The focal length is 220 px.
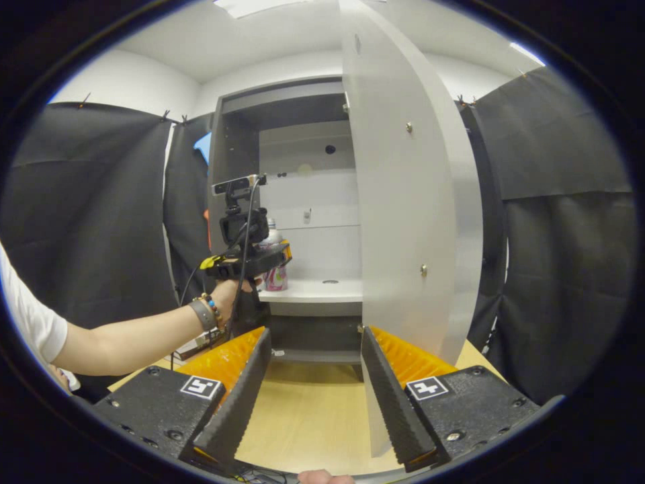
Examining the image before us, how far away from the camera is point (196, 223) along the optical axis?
0.990 meters

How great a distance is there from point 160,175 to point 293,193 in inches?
34.48

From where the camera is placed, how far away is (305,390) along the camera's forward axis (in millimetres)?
466

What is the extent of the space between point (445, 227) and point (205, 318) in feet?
1.035

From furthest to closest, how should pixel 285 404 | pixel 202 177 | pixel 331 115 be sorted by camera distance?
pixel 202 177
pixel 331 115
pixel 285 404

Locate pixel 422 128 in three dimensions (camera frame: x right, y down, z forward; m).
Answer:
(0.051, -0.065, 0.087)

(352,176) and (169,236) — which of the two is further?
(169,236)

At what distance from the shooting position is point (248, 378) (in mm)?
82

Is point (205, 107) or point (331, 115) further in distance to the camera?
point (205, 107)

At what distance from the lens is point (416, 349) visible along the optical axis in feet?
0.326

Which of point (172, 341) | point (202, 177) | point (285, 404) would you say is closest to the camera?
point (172, 341)

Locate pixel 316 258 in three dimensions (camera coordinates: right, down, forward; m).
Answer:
(-0.020, 0.065, 0.747)

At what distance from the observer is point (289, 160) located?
72.9 cm

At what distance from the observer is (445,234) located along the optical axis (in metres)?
0.085

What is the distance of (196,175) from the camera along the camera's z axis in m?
0.989

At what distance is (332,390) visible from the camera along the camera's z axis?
1.533ft

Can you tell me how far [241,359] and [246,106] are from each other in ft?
2.177

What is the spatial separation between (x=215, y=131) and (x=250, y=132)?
0.227 m

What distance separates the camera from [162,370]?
60 mm

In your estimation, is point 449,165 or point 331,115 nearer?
point 449,165

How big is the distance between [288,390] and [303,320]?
1.016ft

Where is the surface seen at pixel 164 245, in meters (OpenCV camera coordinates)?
(-0.872, 0.014, 0.963)

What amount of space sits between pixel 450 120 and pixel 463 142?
0.013 metres
